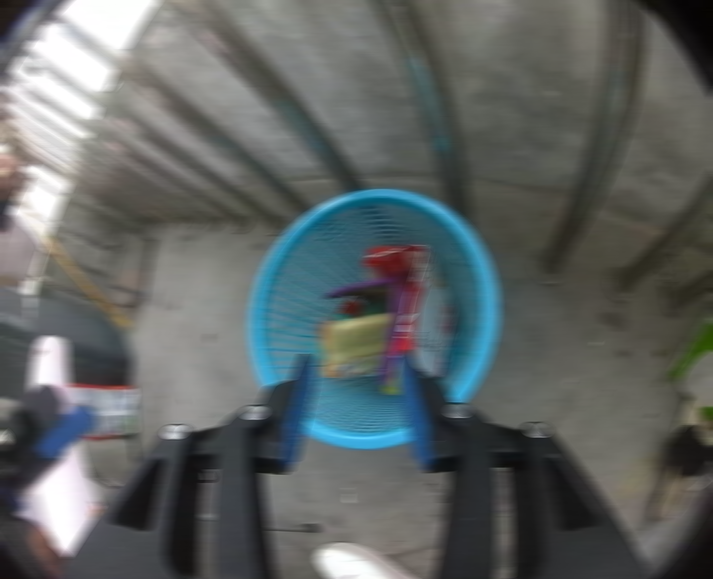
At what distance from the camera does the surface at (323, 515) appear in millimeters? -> 401 millimetres
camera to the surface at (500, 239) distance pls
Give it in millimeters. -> 418 millimetres
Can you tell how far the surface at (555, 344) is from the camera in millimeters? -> 337 millimetres
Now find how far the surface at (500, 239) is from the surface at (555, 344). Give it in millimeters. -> 199 millimetres
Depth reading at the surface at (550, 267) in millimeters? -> 341 millimetres
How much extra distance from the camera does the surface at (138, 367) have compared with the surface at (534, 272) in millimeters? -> 475 millimetres
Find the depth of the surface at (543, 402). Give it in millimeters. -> 320 millimetres
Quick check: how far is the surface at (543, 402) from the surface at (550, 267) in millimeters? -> 207 millimetres
